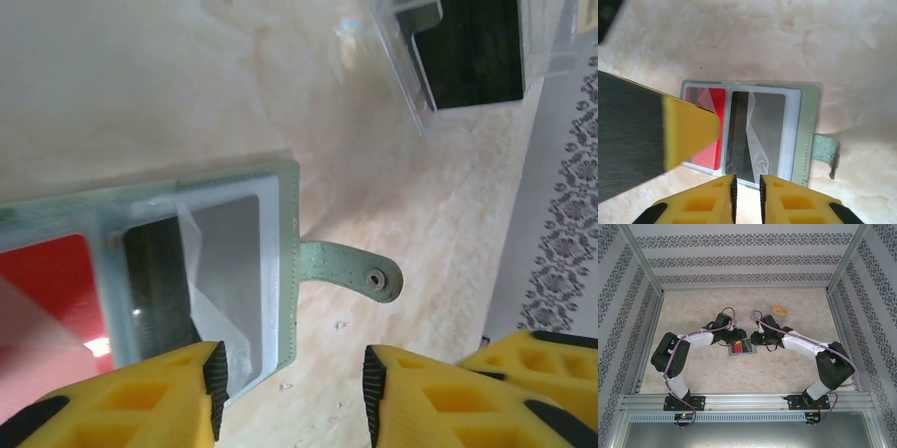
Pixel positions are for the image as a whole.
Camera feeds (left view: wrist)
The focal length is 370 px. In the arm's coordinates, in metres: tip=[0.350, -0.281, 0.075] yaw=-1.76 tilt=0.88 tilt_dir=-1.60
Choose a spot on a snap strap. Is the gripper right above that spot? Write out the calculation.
Snap strap: at (360, 272)
Spot straight below the gripper: (181, 296)
Gap right in the picture: about 0.078 m
Gap up in the picture: about -0.012 m, ignoring height (the point only appears above the landing spot because of the viewpoint)
Picture right, in the arm's axes = (cos(yaw), sin(yaw)) = (cos(-1.76), sin(-1.76)) = (-0.188, -0.982)
Picture up, in the arm's axes = (-sin(yaw), cos(yaw)) = (0.982, -0.188)
Move = gap right * picture right + gap up * picture up = 0.078 * (-0.188, -0.982) + (-0.012) * (0.982, -0.188) = (-0.026, -0.074) m
Target = tip + move = (0.350, -0.281) + (-0.026, -0.074) = (0.324, -0.355) m
Length of the move = sqrt((-0.026)^2 + (-0.074)^2) = 0.078 m
Lined up (within 0.02 m)? 0.078 >= 0.02, so no
